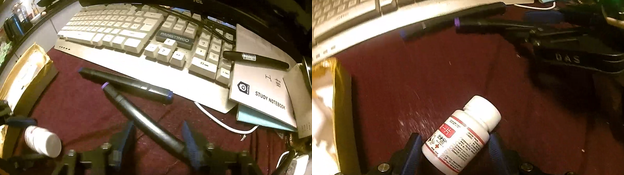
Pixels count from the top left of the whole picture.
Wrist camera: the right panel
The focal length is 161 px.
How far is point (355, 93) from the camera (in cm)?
14.9
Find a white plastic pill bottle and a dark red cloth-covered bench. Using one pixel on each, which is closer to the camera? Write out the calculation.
White plastic pill bottle: pixel (463, 134), depth ≈ 9.5 cm
Dark red cloth-covered bench: pixel (452, 70), depth ≈ 16.1 cm
Depths: 9.5 < 16.1
Closer to the camera: white plastic pill bottle
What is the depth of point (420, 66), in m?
0.16
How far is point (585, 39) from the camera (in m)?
0.09
